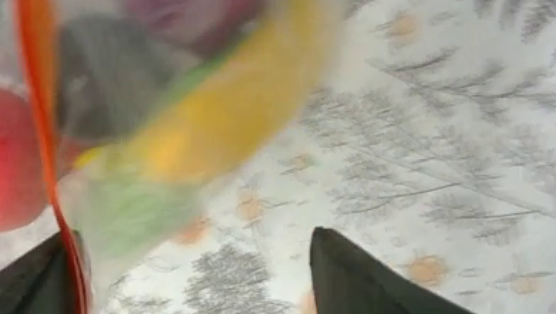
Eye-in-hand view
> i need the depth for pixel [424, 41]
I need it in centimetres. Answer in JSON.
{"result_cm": 34.3}
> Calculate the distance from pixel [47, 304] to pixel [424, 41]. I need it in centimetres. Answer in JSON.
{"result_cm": 27.9}
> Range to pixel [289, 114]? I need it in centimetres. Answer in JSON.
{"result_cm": 35.1}
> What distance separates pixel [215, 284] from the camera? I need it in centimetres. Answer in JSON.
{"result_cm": 37.2}
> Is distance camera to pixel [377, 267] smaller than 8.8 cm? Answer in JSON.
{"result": false}
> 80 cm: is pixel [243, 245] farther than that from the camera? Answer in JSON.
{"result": false}
